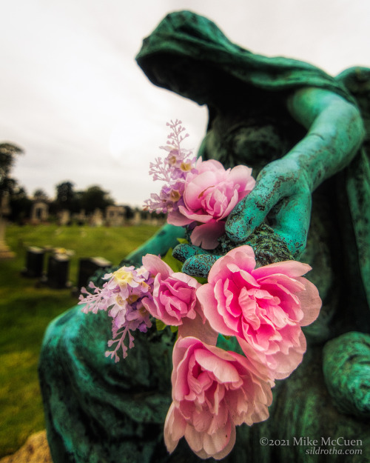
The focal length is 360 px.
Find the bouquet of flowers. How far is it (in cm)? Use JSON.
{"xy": [210, 307], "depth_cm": 33.8}
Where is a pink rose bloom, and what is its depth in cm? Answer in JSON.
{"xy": [262, 307], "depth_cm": 33.8}
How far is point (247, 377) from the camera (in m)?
0.341
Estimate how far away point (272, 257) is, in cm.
37.5
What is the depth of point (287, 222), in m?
0.441
